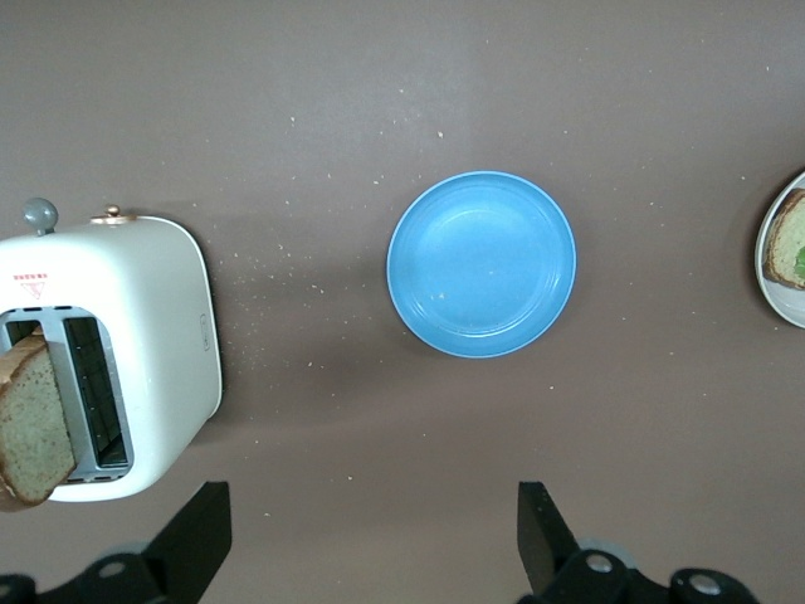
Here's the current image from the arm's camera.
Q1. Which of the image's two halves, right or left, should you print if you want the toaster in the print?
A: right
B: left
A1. B

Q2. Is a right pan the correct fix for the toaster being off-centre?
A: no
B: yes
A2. A

